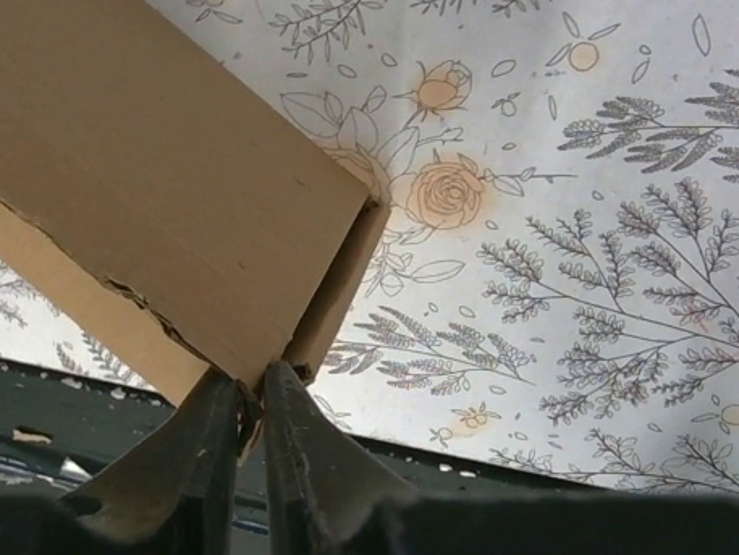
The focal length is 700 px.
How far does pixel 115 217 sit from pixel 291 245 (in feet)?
0.186

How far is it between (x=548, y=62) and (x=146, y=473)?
21.4cm

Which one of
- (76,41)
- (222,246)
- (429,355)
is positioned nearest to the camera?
(222,246)

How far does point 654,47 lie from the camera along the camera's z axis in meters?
0.248

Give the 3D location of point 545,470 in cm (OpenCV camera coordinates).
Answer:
(7.3, 8.2, 31.0)

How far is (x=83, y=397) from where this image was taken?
33.0 cm

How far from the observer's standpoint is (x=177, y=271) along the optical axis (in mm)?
162

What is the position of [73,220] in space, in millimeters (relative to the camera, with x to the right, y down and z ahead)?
(-68, -13, 153)

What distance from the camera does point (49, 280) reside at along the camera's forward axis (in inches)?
5.96

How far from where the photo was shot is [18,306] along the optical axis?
1.040 ft

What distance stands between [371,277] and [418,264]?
0.020 meters

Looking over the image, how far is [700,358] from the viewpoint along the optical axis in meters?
0.284

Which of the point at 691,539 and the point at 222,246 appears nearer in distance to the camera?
the point at 691,539

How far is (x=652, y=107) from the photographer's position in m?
0.254

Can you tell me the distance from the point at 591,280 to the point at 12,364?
0.271m

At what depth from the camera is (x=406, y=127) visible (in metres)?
0.266

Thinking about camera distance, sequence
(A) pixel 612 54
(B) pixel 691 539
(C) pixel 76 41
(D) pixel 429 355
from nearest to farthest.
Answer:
(B) pixel 691 539 → (C) pixel 76 41 → (A) pixel 612 54 → (D) pixel 429 355

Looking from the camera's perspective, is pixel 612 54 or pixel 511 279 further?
pixel 511 279

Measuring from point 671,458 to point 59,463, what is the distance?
288 millimetres

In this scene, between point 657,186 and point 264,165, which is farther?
point 657,186

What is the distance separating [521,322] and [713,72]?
107 millimetres

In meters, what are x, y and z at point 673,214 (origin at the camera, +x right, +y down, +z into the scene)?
(0.105, -0.022, 0.266)

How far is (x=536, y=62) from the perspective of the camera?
253mm
